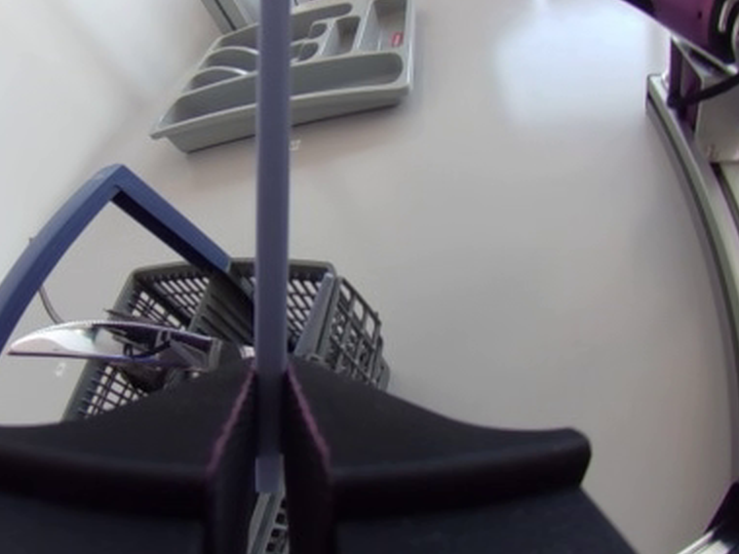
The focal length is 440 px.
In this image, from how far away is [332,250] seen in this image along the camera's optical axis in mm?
380

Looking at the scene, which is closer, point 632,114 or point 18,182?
point 632,114

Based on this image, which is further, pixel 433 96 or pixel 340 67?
pixel 340 67

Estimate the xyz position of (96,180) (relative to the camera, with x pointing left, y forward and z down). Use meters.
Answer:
(0.113, 0.157, -0.040)

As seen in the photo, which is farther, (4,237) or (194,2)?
(194,2)

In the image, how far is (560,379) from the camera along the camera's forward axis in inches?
10.20

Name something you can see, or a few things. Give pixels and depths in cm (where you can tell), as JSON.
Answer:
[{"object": "spoon", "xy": [84, 338]}, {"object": "basket", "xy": [334, 328], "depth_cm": 20.8}, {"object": "organizer", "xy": [340, 80]}]

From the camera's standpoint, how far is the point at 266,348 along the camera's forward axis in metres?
0.092

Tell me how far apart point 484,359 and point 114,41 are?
3.193ft

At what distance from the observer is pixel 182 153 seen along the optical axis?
0.580 metres

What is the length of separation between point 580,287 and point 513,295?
0.050 meters

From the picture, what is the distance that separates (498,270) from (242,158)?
34.7cm

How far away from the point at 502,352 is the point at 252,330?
0.531 ft

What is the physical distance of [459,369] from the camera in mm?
286

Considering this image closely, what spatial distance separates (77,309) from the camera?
0.459 meters

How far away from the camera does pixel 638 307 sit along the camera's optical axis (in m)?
0.265

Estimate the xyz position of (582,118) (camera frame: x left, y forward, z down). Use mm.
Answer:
(-212, 372, -144)

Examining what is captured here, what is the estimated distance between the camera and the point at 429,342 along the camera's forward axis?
0.304m
